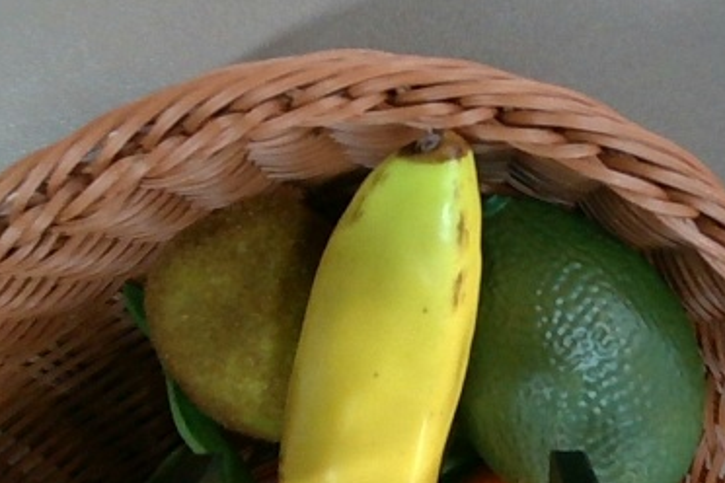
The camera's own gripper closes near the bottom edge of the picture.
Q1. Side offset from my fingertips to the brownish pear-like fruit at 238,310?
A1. left by 3.7 cm

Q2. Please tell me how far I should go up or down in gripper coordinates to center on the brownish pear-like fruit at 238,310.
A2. up by 3.1 cm

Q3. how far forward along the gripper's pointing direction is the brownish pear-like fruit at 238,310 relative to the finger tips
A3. 2.6 cm

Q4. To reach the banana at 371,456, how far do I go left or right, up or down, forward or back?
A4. left by 0.3 cm, up by 0.9 cm, back by 0.7 cm

